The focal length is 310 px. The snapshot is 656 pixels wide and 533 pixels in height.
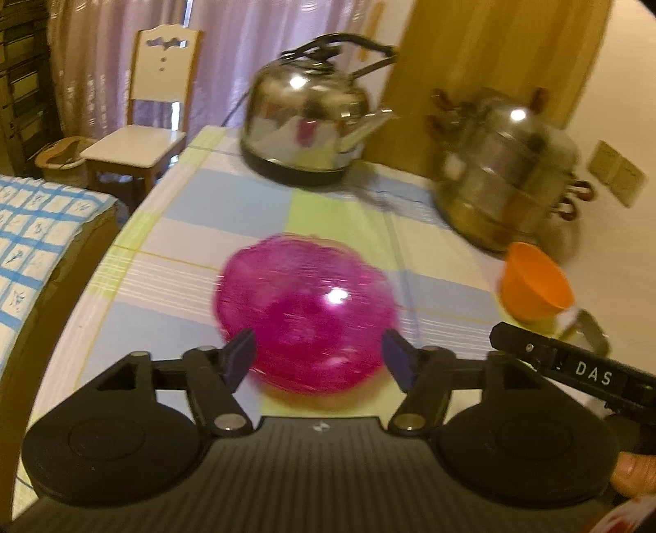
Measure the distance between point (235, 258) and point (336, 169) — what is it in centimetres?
29.5

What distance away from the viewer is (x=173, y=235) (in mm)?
365

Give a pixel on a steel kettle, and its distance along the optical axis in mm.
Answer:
[308,119], 449 mm

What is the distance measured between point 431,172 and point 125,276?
2.249ft

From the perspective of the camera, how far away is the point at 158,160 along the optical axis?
3.677 feet

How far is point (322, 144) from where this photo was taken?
0.478 metres

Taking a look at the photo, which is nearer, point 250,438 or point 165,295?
point 250,438

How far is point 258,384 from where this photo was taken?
262 mm

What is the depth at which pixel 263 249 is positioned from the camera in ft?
1.092

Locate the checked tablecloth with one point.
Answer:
(184, 287)

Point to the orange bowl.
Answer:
(533, 287)

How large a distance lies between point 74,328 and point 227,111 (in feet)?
4.746

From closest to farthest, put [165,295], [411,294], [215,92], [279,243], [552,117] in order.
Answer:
[165,295] → [279,243] → [411,294] → [552,117] → [215,92]

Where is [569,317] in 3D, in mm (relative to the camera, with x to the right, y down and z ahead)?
(525, 121, 471)

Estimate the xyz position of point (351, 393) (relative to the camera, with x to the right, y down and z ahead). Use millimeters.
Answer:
(32, 132, 282)

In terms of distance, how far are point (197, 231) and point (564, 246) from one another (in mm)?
790

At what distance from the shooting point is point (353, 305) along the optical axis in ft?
1.074

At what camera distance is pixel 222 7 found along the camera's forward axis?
40.05 inches

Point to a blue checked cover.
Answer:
(37, 229)

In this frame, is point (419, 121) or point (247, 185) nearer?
point (247, 185)

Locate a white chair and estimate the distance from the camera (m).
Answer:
(151,110), 1.318 m

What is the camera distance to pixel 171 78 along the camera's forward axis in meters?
1.158

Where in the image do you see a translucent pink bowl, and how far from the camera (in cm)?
(305, 315), 32.6 cm
